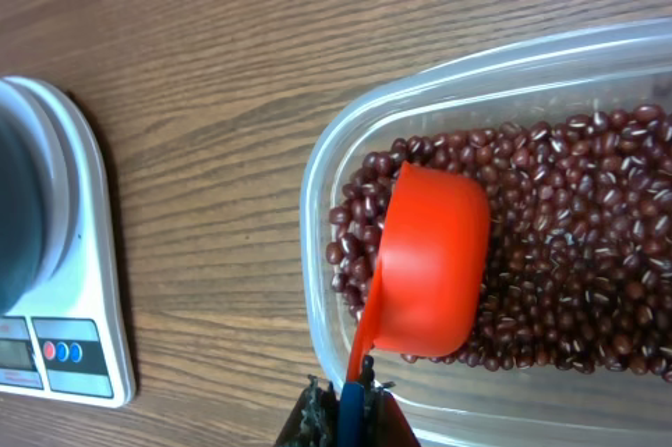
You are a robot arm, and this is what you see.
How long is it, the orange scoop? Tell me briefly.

That's around 5.7 cm.

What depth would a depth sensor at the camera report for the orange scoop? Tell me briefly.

I'd say 13.3 cm.

